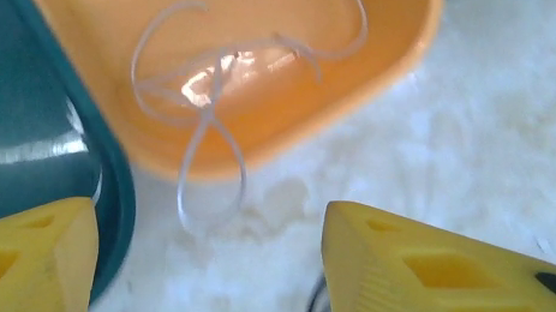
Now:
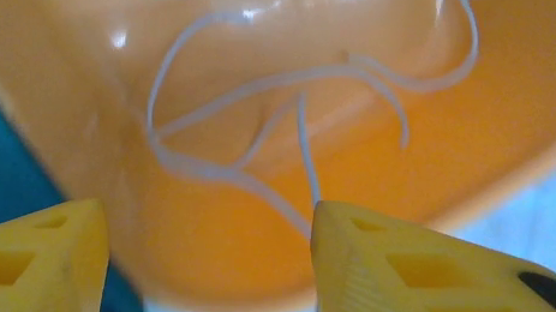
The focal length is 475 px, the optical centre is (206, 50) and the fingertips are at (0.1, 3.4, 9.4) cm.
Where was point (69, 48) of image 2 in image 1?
[80, 18]
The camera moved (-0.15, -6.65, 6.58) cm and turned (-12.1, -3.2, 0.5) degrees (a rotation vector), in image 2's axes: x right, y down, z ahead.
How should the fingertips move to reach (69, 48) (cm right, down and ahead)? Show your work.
In image 1: (80, 18)
Lens distortion: small
Corrected for the turn = (80, 18) rotated by (12.1, 3.2, -0.5) degrees = (103, -84)
Parallax in y = -84 − 48 = -132 px
Pixels from centre = -84 − 50 = -134 px
Depth = (focal length × move down − pixels from centre × move ahead) ÷ parallax = (475 × (-6.65) − (-134) × 6.58) ÷ (-132) = (-3158.75 − (-881.72)) ÷ (-132) = -2277.03 ÷ (-132) = 17.3 cm
Right of the camera = (x − centre x) × depth ÷ focal length = (69 − 206) × 17.3 ÷ 475 = -5.0 cm
Down from the camera = (y − centre y) × depth ÷ focal length = (48 − 50) × 17.3 ÷ 475 = -0.1 cm
Offset = (right, down, depth) − fingertips = (-5.0, -0.1, 17.3) − (0.1, 3.4, 9.4) = (-5.1, -3.5, 7.9) cm
Would the fingertips close on that exact spot? no
